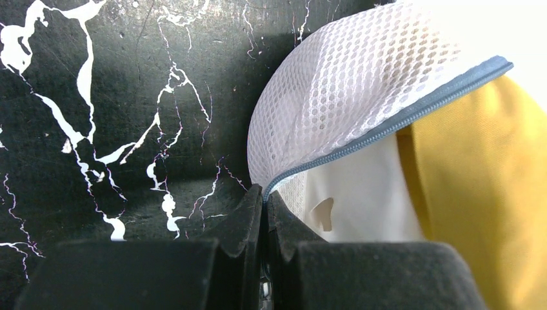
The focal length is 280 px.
Out of the spot at (467, 57) and the spot at (262, 136), the one further from the camera is the spot at (262, 136).
The distance between the camera and the spot at (330, 75) comes out to 12.7 cm.
In camera coordinates, the spot at (149, 170) has a depth of 17.2 cm.
Looking through the camera, the spot at (228, 23) is about 16.8 cm away.
The range from the camera to the spot at (91, 170) is 15.6 cm.
The camera depth at the spot at (37, 214) is 15.0 cm.
Measured in 3D, the distance from the spot at (37, 214) to the spot at (467, 57) is 21.6 cm.
